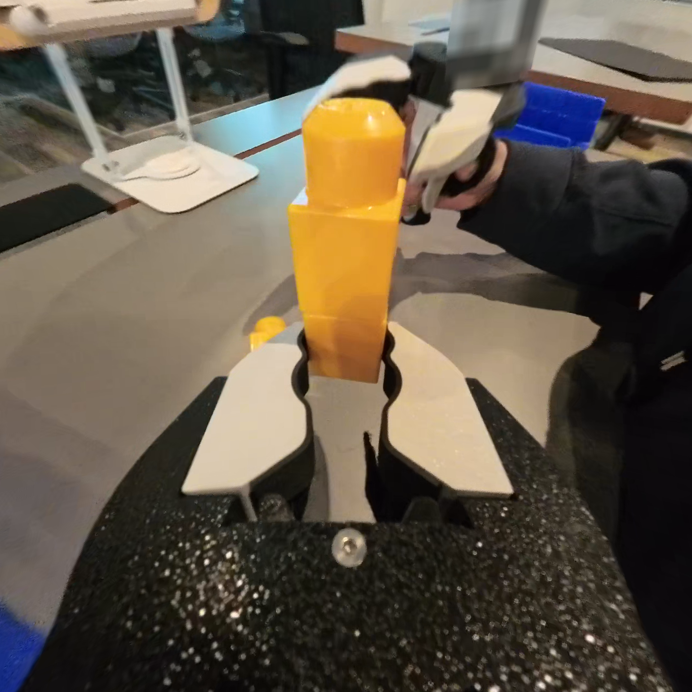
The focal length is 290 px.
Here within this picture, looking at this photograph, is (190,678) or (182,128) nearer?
(190,678)

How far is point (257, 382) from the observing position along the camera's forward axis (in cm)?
9.1

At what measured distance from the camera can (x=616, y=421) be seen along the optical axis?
0.769ft

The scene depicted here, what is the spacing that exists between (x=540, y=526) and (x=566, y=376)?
0.256m

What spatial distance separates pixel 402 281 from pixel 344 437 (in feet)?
0.610

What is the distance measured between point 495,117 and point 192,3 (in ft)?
1.450

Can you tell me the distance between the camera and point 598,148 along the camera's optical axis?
0.574 m

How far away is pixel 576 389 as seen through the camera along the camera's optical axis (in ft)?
0.821

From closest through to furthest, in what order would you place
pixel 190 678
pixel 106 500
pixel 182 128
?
pixel 190 678
pixel 106 500
pixel 182 128

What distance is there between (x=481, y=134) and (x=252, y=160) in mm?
442

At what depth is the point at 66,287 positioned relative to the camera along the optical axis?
28.9 centimetres

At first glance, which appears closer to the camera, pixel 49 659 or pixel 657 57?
pixel 49 659

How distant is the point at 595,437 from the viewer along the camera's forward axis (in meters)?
0.226

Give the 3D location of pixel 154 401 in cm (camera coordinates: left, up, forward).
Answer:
(14.7, -4.3, 22.3)

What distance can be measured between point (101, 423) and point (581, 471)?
13.78 inches

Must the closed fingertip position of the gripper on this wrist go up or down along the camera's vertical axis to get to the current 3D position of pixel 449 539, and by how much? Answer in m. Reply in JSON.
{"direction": "down", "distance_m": 0.043}

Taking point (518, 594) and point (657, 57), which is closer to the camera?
point (518, 594)

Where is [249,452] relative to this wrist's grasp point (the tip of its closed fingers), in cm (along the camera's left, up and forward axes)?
(2.4, -3.5, -7.4)

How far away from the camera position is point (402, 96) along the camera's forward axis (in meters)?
0.183

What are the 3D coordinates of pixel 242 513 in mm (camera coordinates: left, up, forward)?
(23, -37, 64)

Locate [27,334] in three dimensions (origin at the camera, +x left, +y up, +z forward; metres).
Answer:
(0.278, 0.010, 0.254)

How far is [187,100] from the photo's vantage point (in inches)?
101.96

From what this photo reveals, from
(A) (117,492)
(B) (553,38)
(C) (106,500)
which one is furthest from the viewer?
(B) (553,38)

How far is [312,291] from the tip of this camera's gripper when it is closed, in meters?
0.050

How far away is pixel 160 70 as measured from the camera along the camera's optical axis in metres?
2.443

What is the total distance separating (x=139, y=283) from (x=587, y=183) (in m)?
0.435

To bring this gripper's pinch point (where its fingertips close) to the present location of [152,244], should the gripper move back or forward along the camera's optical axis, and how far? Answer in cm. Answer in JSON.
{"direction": "forward", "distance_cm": 19.2}
